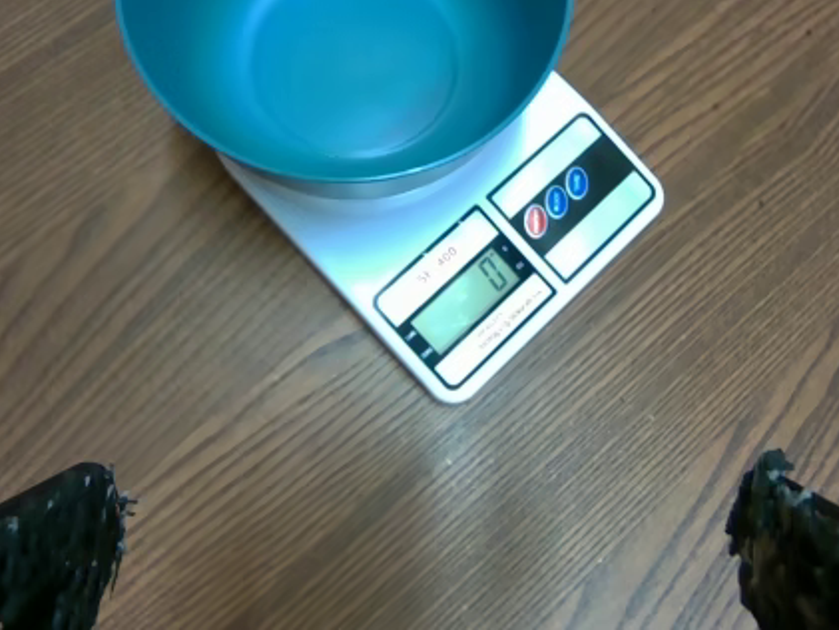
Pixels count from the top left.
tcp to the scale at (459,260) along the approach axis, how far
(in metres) approx. 0.199 metres
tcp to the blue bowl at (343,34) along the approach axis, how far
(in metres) approx. 0.244 metres
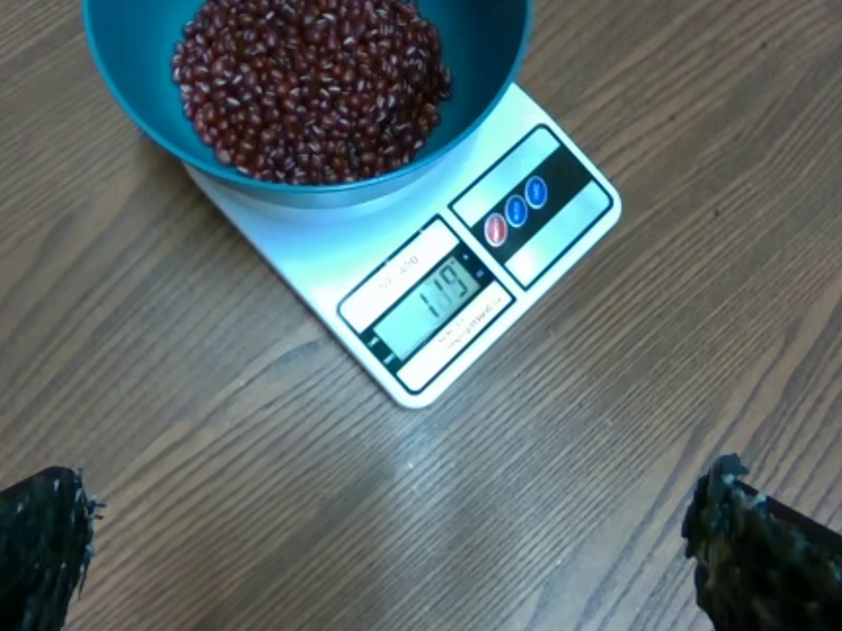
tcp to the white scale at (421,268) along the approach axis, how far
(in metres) approx. 0.199 metres
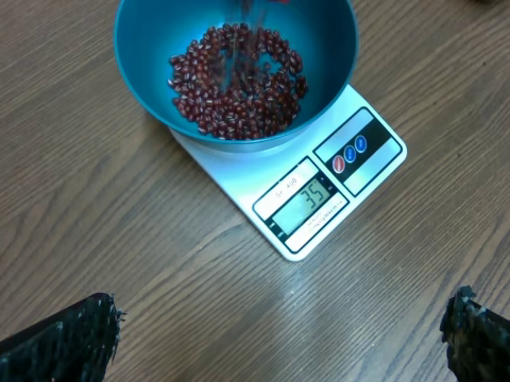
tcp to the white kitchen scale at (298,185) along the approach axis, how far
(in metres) approx. 0.199 metres
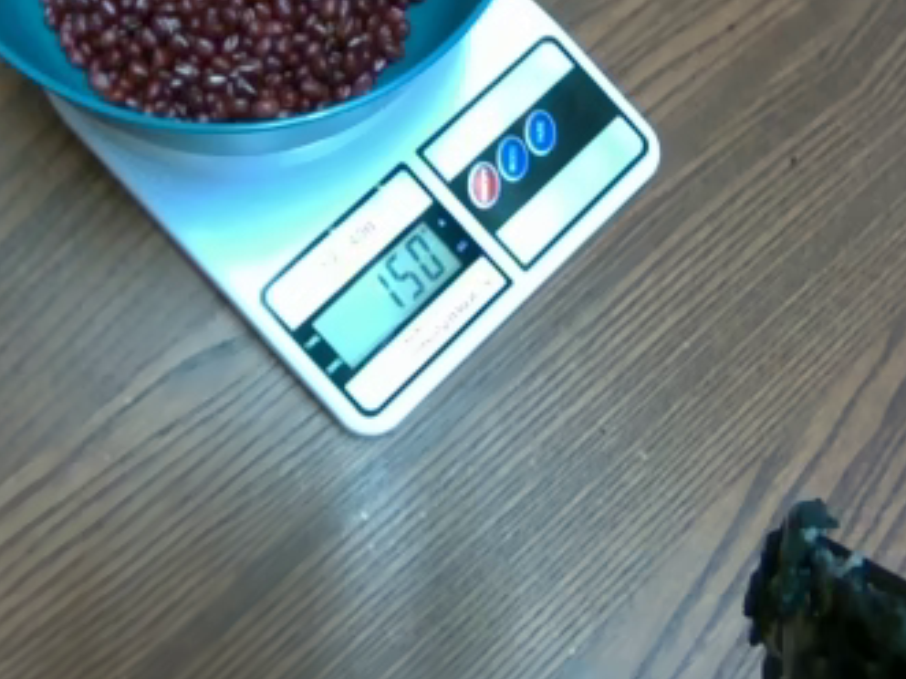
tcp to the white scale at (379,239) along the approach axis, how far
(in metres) approx. 0.198 metres
